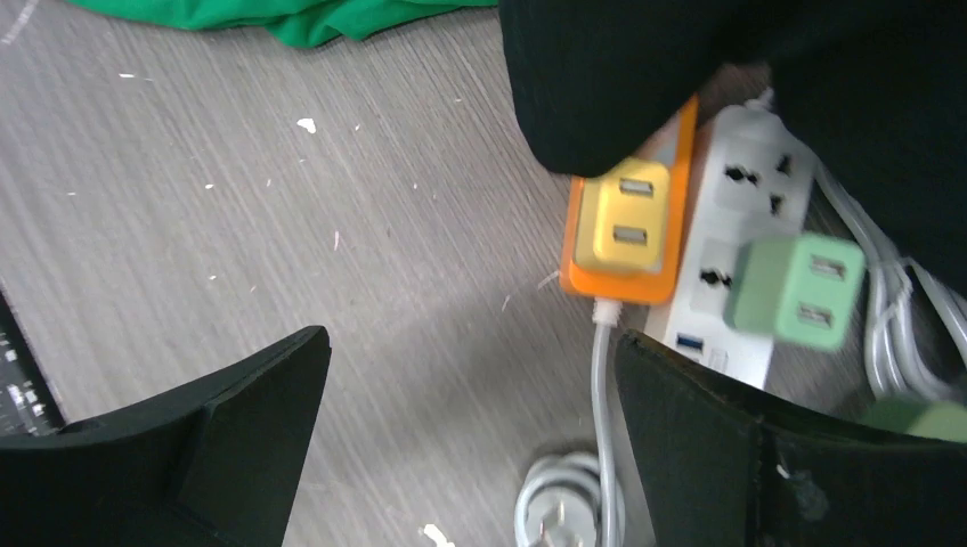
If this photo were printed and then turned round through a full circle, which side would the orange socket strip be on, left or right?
Right
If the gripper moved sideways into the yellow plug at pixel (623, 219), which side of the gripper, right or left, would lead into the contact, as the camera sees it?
Right
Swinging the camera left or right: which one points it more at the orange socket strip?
Right
